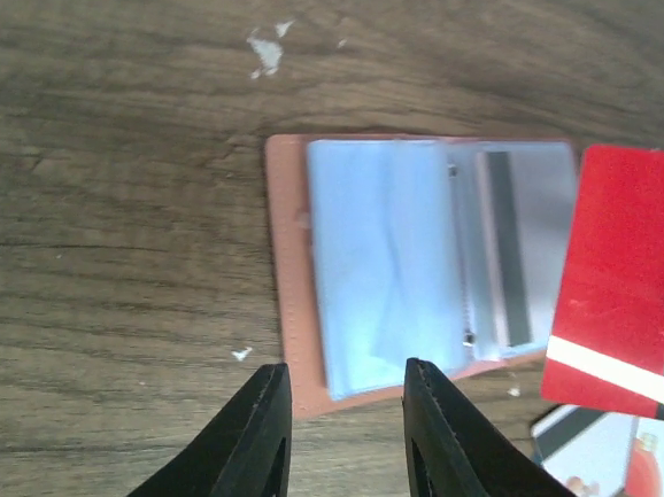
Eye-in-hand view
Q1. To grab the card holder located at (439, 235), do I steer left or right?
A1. Right

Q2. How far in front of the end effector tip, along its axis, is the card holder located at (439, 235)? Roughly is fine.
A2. About 0.10 meters

